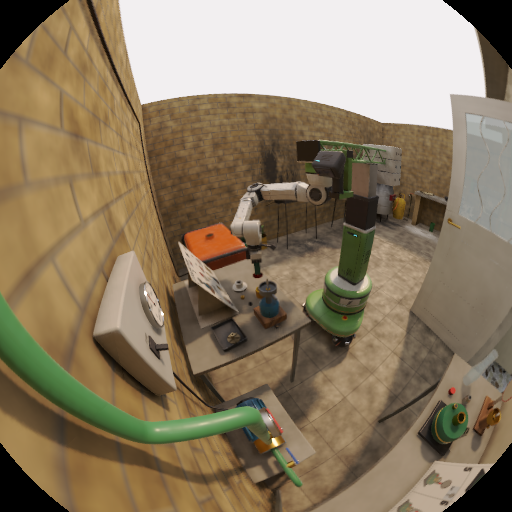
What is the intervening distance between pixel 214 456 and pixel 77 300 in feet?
1.76

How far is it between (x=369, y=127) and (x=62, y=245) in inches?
198.86

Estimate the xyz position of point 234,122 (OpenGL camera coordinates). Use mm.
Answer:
(-287, 1781, -2105)

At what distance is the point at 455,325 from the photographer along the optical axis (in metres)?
0.92

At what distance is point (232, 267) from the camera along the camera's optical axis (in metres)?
1.22

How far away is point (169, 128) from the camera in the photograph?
1.79 metres

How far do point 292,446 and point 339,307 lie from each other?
1015mm

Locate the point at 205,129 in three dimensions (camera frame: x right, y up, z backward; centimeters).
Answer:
(-64.1, 160.6, -199.6)

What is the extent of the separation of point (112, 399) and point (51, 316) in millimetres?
127

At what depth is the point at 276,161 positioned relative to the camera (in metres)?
2.62

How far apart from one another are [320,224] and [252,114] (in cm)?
237.3

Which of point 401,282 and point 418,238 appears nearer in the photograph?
point 401,282

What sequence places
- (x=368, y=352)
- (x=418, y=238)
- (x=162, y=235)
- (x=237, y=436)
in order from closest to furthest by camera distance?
(x=237, y=436) < (x=368, y=352) < (x=162, y=235) < (x=418, y=238)

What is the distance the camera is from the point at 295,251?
2.79 metres

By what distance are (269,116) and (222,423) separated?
10.020 feet

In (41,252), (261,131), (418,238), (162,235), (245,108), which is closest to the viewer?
(41,252)

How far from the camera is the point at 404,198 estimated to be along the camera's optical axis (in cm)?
341.9

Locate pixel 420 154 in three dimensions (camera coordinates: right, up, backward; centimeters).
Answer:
(371.8, 229.4, -272.6)

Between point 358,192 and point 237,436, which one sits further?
point 358,192

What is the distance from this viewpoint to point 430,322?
3.991 feet

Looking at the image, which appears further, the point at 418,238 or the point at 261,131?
the point at 418,238

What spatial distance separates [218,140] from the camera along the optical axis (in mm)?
2137

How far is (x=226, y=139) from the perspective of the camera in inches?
85.61
